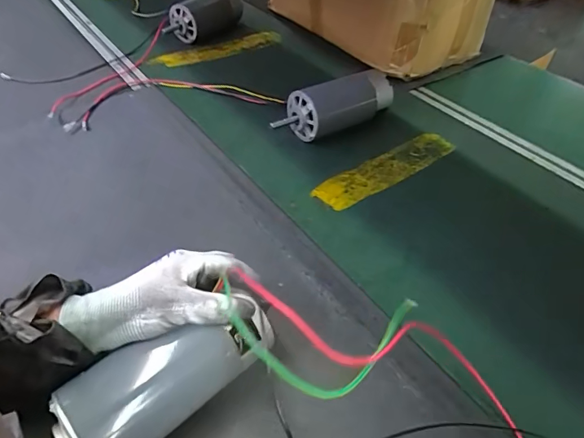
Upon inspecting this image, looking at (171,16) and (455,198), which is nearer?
(455,198)

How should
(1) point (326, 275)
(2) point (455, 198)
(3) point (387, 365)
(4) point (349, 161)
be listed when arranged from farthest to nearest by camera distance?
(4) point (349, 161) > (2) point (455, 198) > (1) point (326, 275) > (3) point (387, 365)

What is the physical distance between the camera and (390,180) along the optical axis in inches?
24.54

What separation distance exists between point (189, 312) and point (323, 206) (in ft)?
0.936

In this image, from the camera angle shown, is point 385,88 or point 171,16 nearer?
point 385,88

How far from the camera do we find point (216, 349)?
0.343 metres

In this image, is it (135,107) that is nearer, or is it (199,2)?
(135,107)

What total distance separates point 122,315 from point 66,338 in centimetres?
4.1

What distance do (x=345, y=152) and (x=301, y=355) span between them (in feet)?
1.244

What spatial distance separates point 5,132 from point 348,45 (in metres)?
0.884

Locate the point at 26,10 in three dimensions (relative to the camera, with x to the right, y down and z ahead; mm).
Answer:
(-704, -553, 1088)

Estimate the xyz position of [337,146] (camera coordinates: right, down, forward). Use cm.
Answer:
(7.6, -12.1, 68.5)

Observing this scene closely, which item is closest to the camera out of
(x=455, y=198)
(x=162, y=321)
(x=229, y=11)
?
(x=162, y=321)

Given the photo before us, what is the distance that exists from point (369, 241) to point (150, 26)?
807mm

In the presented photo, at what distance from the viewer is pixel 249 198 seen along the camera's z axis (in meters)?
0.562

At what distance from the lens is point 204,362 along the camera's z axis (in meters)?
0.340

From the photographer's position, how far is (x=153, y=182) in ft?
1.981

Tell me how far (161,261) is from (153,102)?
19.34 inches

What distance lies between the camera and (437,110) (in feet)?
2.561

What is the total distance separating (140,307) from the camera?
31.9 cm

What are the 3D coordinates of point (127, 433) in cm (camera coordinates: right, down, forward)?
(-12.6, 16.5, 31.5)

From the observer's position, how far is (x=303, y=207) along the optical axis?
0.559m

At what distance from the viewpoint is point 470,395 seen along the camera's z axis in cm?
38.7
